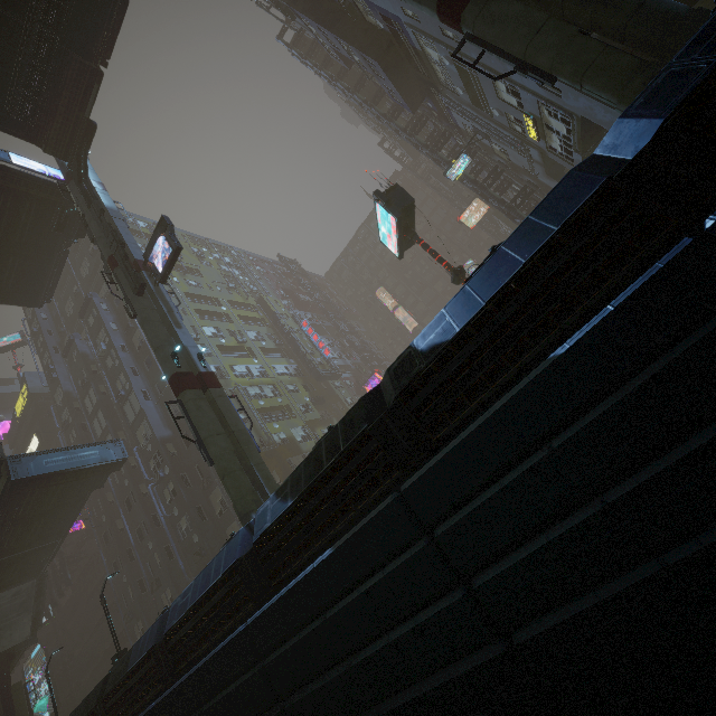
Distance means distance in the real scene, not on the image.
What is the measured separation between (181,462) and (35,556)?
13.0 m

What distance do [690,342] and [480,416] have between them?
289 centimetres

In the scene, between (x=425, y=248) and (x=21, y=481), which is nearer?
(x=425, y=248)

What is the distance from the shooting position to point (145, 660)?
12.5m

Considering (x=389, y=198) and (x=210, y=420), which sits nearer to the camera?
(x=210, y=420)

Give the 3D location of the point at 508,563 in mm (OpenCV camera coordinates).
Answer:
(2409, 3286, 5730)

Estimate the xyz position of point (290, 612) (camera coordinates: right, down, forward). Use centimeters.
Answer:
(-155, 583, 820)

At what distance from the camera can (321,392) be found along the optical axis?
4531 centimetres

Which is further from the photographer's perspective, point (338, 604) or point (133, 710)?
point (133, 710)

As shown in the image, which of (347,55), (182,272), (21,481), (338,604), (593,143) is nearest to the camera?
(338,604)

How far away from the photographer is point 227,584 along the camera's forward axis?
10.2 meters

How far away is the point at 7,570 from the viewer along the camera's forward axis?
27141 millimetres

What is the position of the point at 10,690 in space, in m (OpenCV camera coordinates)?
(-30.52, 29.24, 31.45)

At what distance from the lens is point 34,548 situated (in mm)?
27250

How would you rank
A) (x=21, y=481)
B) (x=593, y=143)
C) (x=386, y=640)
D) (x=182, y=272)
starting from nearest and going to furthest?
(x=386, y=640) → (x=593, y=143) → (x=21, y=481) → (x=182, y=272)

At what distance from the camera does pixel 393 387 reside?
762 cm

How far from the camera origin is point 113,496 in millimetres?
35750

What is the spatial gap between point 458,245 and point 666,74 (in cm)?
6201

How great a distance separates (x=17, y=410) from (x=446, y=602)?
2672 inches

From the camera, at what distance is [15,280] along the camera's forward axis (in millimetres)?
26828

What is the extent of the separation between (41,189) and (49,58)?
25.1 ft

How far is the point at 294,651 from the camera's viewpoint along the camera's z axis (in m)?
8.10

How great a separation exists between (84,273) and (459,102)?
4315cm
